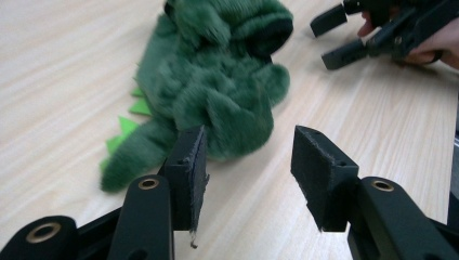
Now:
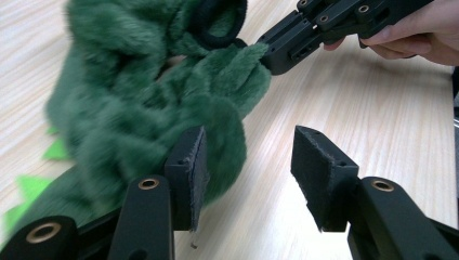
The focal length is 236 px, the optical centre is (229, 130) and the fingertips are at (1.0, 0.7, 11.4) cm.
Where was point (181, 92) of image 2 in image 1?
[232, 75]
